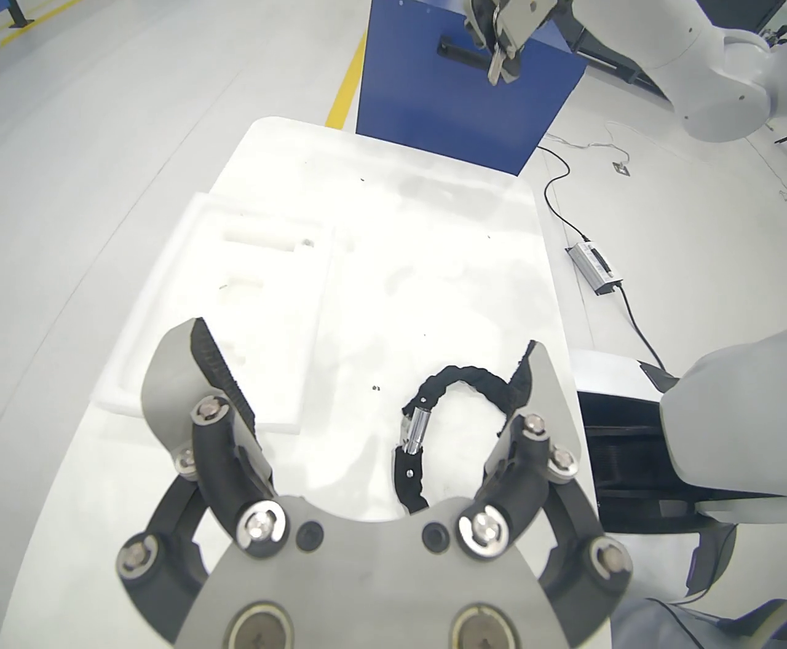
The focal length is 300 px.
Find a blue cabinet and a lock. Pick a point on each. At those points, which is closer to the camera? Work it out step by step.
Blue cabinet: at (468, 110), depth ≈ 59.1 cm
Lock: at (419, 429), depth ≈ 31.3 cm
Compare the depths: 31.3 < 59.1
Closer: lock
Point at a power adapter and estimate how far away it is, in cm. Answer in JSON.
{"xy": [594, 267], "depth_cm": 139.0}
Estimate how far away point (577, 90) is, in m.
2.62
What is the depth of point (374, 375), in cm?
37.1
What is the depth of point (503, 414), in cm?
37.7
